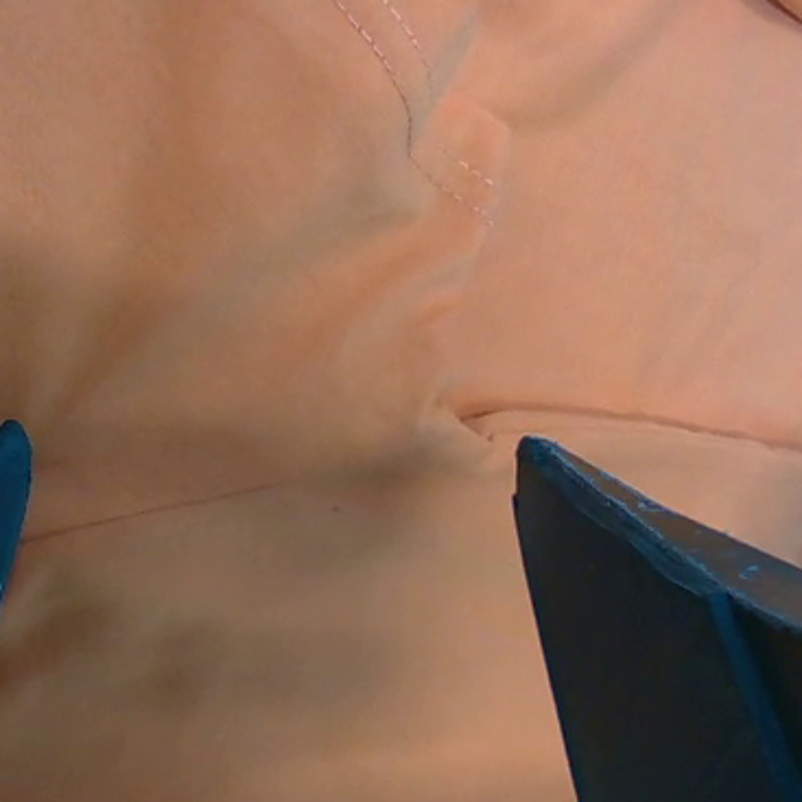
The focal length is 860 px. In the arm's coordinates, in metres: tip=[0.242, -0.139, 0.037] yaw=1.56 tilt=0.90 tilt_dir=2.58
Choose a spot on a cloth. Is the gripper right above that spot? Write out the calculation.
Cloth: pixel (296, 164)
Going straight down, the gripper lands at: (205, 424)
Error right in the picture ≈ 0.020 m
Error up in the picture ≈ 0.051 m
Picture right, in the arm's axes = (cos(yaw), sin(yaw)) = (cos(1.56), sin(1.56)) = (0.011, 1.000)
Picture up, in the arm's axes = (-sin(yaw), cos(yaw)) = (-1.000, 0.011)
Move = error right * picture right + error up * picture up = 0.020 * (0.011, 1.000) + 0.051 * (-1.000, 0.011) = (-0.051, 0.021) m
Target = tip + move = (0.242, -0.139) + (-0.051, 0.021) = (0.191, -0.118) m
Distance to move = sqrt((-0.051)^2 + 0.021^2) = 0.055 m
Lined up (within 0.02 m)? 0.055 >= 0.02, so no
